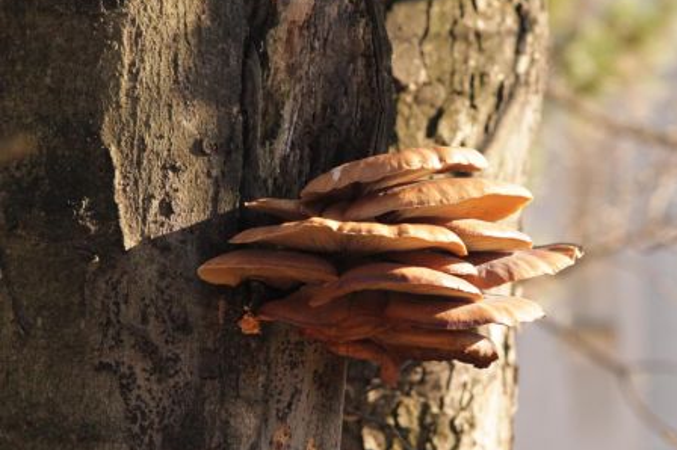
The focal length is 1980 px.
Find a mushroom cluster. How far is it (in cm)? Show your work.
Position in the image: (395, 258)
Endpoints: (198, 271), (579, 252)
Apparent size = sqrt((579 - 198)^2 + (271 - 252)^2) = 381 px
True size: about 16.2 cm
Distance = focal length * true size / apparent size = 1980 * 16.2 / 381 = 84.2 cm
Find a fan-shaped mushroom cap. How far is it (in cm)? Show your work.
Position in the image: (352, 236)
Endpoints: (234, 236), (461, 242)
Apparent size = sqrt((461 - 234)^2 + (242 - 236)^2) = 227 px
True size: about 9.4 cm
Distance = focal length * true size / apparent size = 1980 * 9.4 / 227 = 82.0 cm
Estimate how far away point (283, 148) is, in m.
0.882
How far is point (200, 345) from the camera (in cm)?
84.6
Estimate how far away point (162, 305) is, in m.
0.844
